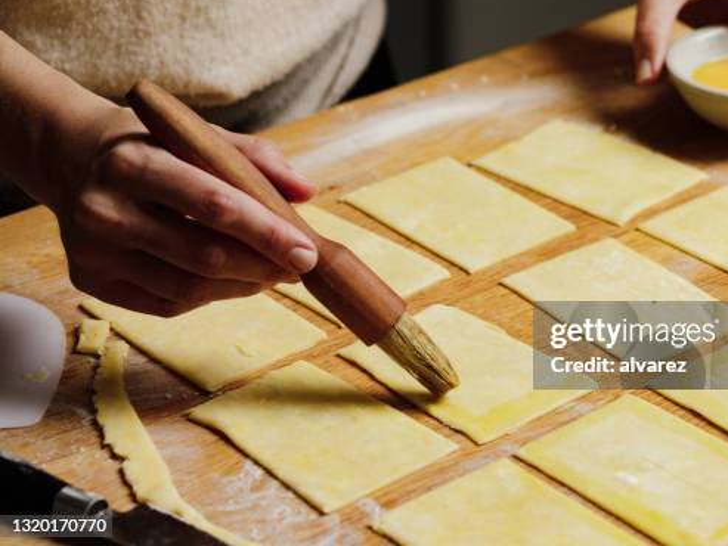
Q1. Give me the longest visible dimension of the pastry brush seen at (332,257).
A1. 19.0cm

